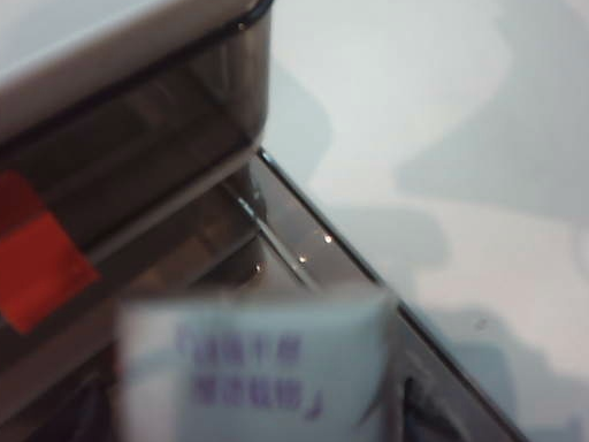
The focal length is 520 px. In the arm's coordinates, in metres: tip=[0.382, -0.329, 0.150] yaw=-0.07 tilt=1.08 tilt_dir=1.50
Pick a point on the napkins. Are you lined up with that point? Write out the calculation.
Napkins: pixel (262, 383)
Spot straight below the gripper: (254, 398)
Offset right in the image ≈ 0.002 m
Offset up in the image ≈ 0.003 m
Image right, in the arm's axes = (cos(yaw), sin(yaw)) = (cos(-0.07), sin(-0.07)) = (0.998, -0.070)
Image up, in the arm's axes = (-sin(yaw), cos(yaw)) = (0.070, 0.998)
Move = offset right × image right + offset up × image up = 0.002 × (0.998, -0.070) + 0.003 × (0.070, 0.998) = (0.002, 0.003) m
Goal = tip + move = (0.382, -0.329) + (0.002, 0.003) = (0.384, -0.326) m
Distance to move = √(0.002² + 0.003²) = 0.004 m
Lined up (within 0.02 m)? 0.004 < 0.02, so yes
